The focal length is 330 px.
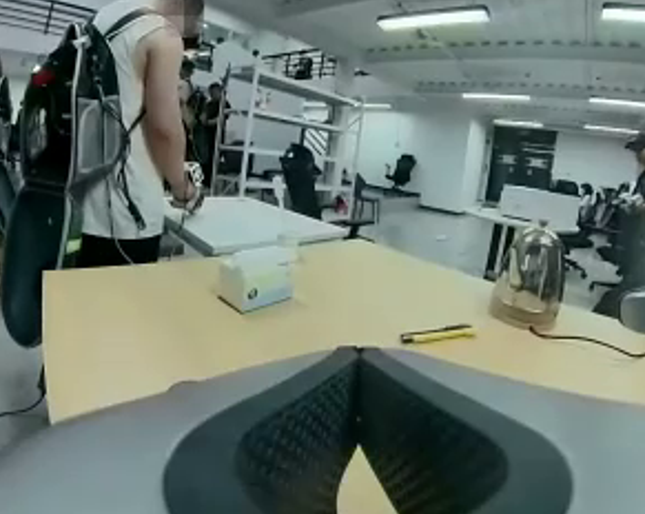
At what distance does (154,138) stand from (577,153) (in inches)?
229.68

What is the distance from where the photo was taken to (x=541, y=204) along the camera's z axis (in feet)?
7.363

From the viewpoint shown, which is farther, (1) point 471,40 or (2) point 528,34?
(1) point 471,40

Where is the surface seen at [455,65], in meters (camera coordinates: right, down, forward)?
(1.958, -2.785, 4.143)

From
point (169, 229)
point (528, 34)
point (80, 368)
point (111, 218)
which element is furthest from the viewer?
point (528, 34)

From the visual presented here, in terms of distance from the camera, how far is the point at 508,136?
466.8cm

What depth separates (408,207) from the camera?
526.1 cm

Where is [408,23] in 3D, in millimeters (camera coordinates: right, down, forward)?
(832, -2277, 2691)

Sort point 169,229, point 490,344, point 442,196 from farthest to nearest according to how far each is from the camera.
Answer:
point 442,196, point 169,229, point 490,344

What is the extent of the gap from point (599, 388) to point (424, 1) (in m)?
3.644

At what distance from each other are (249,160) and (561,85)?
4911 millimetres

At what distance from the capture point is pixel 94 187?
0.838 m

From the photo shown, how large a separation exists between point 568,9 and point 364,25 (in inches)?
96.68

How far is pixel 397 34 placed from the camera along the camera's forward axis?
12.184 feet

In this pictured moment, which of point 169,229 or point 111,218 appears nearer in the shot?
point 111,218

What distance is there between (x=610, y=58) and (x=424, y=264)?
162.60 inches

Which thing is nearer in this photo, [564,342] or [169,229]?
[564,342]

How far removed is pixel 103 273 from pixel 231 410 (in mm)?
743

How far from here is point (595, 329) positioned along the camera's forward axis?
63.6 centimetres

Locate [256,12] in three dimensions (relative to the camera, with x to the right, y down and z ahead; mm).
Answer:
(-868, -2884, 3308)

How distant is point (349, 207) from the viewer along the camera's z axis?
481.3 centimetres

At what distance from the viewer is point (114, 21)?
72.5 cm

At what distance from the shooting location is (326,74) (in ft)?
15.373
